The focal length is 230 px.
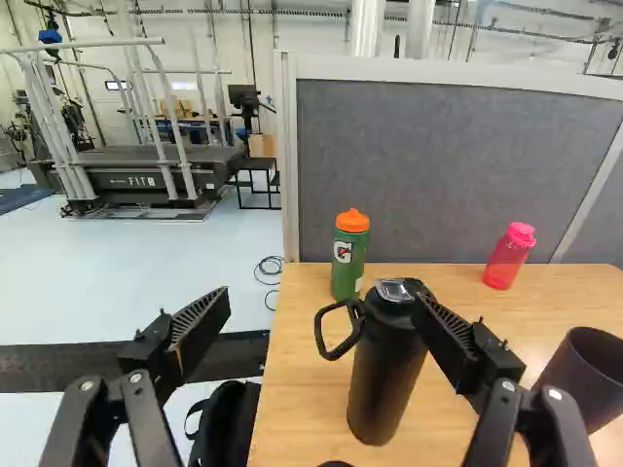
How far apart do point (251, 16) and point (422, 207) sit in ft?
18.118

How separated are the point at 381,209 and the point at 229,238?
6.016 feet

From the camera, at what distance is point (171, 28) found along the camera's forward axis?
4.159 m

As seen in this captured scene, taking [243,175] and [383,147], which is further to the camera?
[243,175]

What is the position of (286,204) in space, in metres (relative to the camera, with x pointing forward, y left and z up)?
(0.596, 0.083, 0.095)

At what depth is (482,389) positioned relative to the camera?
107 mm

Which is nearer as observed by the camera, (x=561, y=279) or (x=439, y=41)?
(x=561, y=279)

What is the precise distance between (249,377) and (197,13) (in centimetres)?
582.6

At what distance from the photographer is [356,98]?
508 millimetres

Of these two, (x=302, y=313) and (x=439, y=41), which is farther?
(x=439, y=41)

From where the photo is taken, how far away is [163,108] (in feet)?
14.506

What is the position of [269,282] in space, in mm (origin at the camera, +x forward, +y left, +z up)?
(1625, 349, -285)

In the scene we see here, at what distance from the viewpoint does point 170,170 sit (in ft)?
7.339

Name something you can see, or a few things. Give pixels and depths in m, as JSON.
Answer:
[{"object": "wooden bench", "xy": [297, 365], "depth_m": 0.403}, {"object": "orange-capped green plastic bottle", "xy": [349, 277], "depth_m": 0.502}]

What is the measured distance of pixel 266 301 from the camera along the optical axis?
4.839ft

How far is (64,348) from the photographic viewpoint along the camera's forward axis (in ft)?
3.709

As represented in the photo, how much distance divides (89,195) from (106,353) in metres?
1.988

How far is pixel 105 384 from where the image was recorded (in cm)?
10.2
